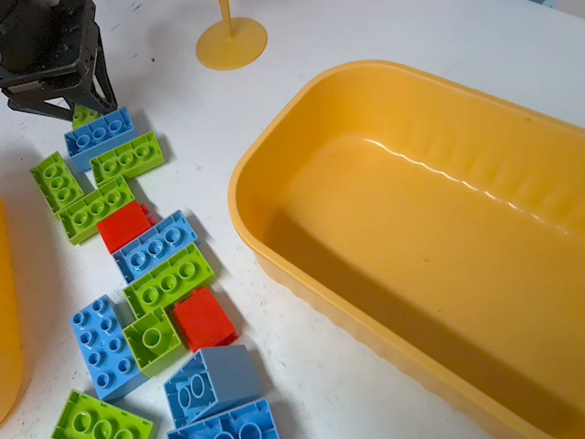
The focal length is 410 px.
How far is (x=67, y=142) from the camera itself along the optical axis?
0.352 metres

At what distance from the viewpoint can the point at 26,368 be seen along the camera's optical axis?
0.270 metres

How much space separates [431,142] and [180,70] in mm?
252

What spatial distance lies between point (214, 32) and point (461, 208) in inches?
11.66

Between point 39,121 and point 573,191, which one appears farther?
point 39,121

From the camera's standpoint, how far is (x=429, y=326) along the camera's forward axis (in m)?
0.282

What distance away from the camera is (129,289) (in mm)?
286

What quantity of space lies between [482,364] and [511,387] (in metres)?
0.017

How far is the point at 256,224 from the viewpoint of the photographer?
11.88 inches

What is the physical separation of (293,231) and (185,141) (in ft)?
0.452

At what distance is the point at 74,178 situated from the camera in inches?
13.52

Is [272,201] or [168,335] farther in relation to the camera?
[272,201]

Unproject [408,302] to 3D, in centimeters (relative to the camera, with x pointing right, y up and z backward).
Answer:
(7.2, -5.2, -29.0)

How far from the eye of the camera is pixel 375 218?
0.321m

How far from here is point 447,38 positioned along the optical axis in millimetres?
422

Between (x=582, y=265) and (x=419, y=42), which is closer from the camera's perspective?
(x=582, y=265)

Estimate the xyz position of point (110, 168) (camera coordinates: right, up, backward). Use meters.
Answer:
(-0.163, 0.043, -0.351)

